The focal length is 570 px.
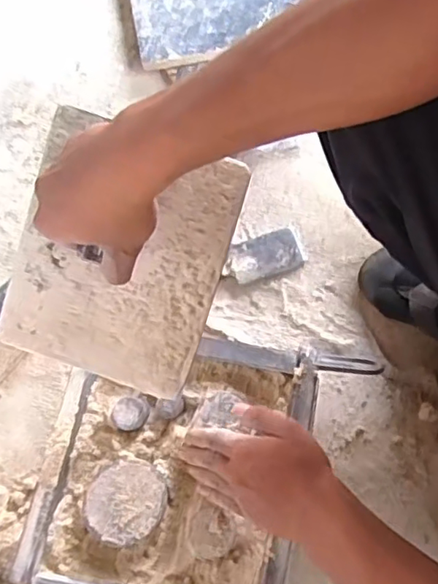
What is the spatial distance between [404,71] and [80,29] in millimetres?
707

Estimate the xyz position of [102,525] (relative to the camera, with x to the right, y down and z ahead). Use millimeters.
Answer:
(-96, 205, 563)

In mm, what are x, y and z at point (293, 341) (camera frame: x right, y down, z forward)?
(96, 57, 701)

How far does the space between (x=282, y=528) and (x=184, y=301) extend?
197 mm

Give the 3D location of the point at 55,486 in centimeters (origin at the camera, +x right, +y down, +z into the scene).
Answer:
(-14.0, 17.4, 58.0)

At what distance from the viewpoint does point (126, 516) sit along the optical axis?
0.563m

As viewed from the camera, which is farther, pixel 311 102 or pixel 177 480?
pixel 177 480

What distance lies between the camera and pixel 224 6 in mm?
791

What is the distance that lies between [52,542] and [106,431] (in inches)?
3.98

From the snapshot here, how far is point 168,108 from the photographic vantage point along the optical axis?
0.318 meters

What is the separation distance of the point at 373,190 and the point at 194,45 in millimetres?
519

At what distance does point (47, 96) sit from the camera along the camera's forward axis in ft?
2.727

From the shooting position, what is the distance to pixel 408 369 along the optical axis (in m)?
0.666

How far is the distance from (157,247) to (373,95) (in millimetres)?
247

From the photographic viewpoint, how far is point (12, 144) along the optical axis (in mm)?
820

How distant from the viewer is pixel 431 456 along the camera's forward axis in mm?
633

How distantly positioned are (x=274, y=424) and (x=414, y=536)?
0.257m

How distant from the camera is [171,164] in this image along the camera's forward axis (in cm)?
33.0

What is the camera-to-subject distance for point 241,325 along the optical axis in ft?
2.350
